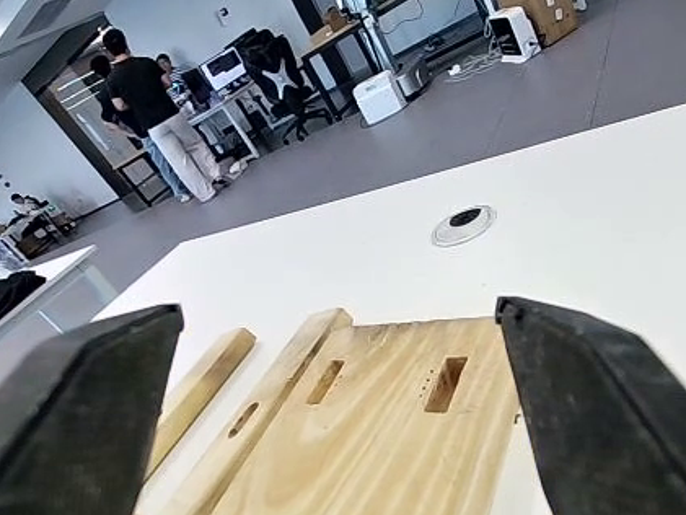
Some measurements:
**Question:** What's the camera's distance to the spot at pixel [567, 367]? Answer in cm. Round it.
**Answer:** The camera is separated from the spot at pixel [567, 367] by 7 cm.

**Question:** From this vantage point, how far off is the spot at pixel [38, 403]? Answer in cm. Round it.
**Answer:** The range from the camera to the spot at pixel [38, 403] is 6 cm.

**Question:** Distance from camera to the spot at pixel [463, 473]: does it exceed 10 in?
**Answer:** no

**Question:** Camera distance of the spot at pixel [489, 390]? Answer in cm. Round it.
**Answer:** From the viewpoint of this photo, the spot at pixel [489, 390] is 22 cm away.

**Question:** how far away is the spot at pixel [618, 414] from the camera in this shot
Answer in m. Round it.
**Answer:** Seen from the camera, the spot at pixel [618, 414] lies at a depth of 0.06 m.

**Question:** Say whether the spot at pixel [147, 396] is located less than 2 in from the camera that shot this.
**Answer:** no

